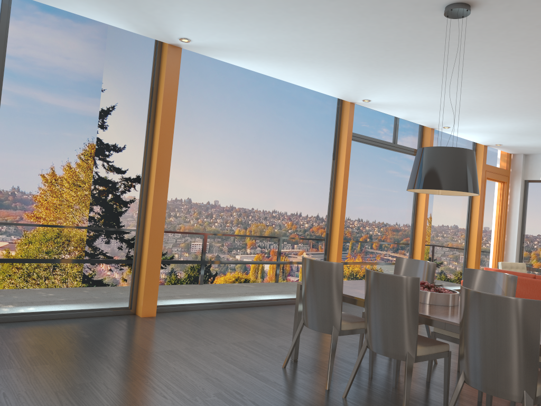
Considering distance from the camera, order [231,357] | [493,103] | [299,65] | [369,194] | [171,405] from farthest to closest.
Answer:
[369,194] → [493,103] → [299,65] → [231,357] → [171,405]

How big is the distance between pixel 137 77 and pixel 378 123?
4304 mm

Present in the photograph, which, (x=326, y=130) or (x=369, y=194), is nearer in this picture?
(x=326, y=130)

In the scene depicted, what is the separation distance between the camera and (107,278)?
17.2 ft

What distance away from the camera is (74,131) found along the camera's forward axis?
4.98 metres

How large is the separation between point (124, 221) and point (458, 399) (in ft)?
12.5

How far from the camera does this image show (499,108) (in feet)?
22.6

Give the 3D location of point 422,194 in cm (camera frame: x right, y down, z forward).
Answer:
(282, -9, 870)

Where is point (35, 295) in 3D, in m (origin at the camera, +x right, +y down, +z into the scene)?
(-2.41, 0.99, 4.80)

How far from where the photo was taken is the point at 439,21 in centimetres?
419

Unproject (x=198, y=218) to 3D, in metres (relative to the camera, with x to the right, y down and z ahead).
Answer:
(-0.91, 0.25, 5.94)

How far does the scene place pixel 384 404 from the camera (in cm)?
341

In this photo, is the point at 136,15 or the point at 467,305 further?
the point at 136,15

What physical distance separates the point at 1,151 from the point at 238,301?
11.1ft

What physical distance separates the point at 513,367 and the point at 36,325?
4.19m

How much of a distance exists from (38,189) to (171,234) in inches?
62.6

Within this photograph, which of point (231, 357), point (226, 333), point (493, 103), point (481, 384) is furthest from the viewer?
point (493, 103)

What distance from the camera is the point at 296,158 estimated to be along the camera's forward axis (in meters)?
6.92

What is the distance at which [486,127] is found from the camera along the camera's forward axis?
8.18m

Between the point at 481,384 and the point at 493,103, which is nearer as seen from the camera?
the point at 481,384

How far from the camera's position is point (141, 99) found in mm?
5430

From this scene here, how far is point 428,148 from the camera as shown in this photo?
3729 millimetres

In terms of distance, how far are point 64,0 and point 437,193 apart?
12.8 feet
